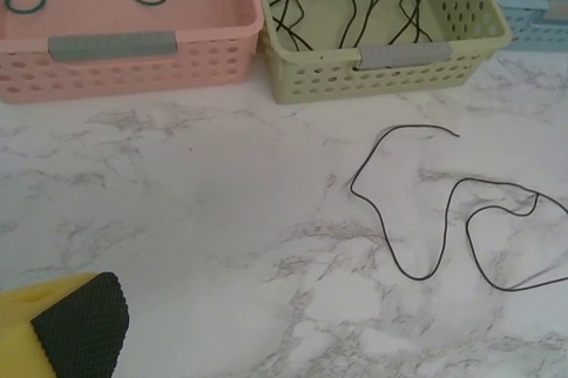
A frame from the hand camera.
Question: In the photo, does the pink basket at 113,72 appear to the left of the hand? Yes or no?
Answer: yes

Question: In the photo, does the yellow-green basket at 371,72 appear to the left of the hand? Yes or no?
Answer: no

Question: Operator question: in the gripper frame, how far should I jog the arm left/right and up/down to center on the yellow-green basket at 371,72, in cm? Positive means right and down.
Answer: 1.5, 5.2

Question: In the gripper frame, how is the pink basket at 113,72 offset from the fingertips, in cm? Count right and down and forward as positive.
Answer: -18.1, 3.7, 25.9

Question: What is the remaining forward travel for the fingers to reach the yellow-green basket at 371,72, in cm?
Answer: 30.8

